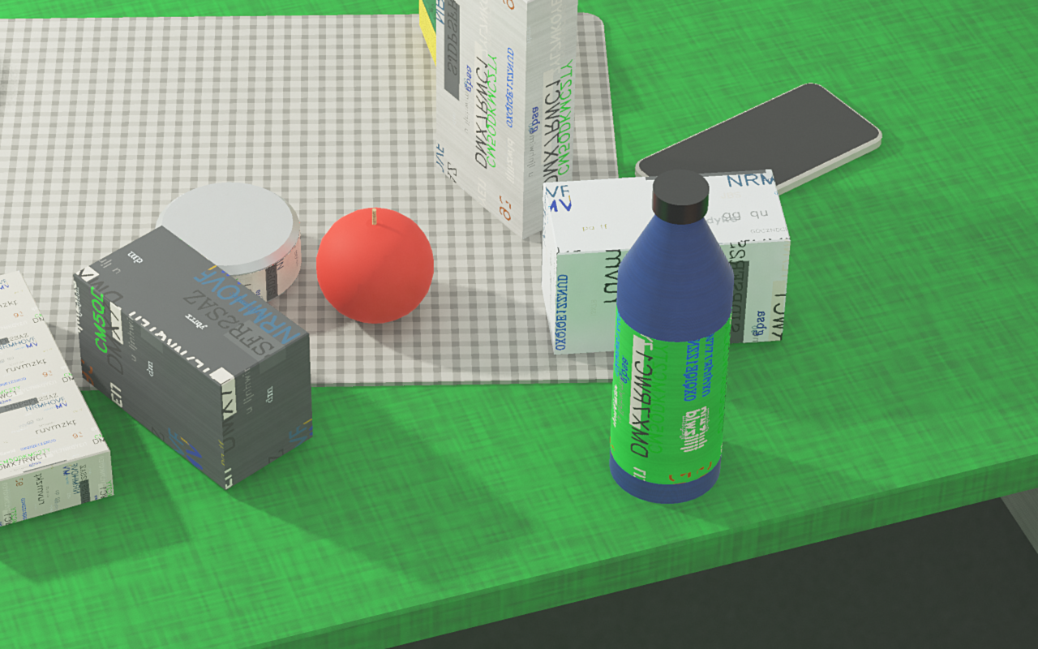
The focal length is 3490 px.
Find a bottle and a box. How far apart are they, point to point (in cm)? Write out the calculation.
Bottle: at (671, 349), depth ~ 185.5 cm
Box: at (194, 356), depth ~ 189.4 cm
Gap in the image plane ~ 25.8 cm
Depth gap = 189.4 - 185.5 = 3.9 cm
Total distance = sqrt(gap in the image plane**2 + depth gap**2) = sqrt(25.8**2 + 3.9**2) = 26.1 cm
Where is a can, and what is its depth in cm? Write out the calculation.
Location: (240, 234)
Edges: (188, 191), (300, 267)
Size in the image = sqrt((300 - 188)**2 + (267 - 191)**2) = 135 px
True size ~ 8.3 cm
Depth = focal length * true size / size in the image = 3490 * 8.3 / 135 = 214.6 cm
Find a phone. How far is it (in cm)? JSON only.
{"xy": [775, 140], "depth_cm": 216.4}
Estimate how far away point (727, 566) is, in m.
2.762
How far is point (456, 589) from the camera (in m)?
1.878
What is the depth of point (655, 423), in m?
1.892
